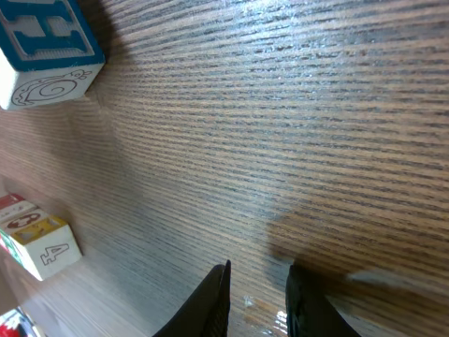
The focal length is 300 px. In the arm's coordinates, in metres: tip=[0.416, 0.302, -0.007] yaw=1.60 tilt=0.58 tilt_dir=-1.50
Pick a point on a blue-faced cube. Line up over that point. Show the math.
Blue-faced cube: pixel (35, 51)
Where the gripper would land: (272, 264)
Offset right in the picture: about -0.076 m
Offset up in the picture: about 0.064 m
Picture right, in the arm's axes = (cos(yaw), sin(yaw)) = (cos(1.60), sin(1.60)) = (-0.029, 1.000)
Picture up, in the arm's axes = (-sin(yaw), cos(yaw)) = (-1.000, -0.029)
Move = offset right * picture right + offset up * picture up = -0.076 * (-0.029, 1.000) + 0.064 * (-1.000, -0.029) = (-0.062, -0.078) m
Goal = tip + move = (0.416, 0.302) + (-0.062, -0.078) = (0.354, 0.224) m
Length of the move = sqrt((-0.062)^2 + (-0.078)^2) = 0.100 m
Lined up before the move (within 0.02 m)? 0.100 >= 0.02, so no
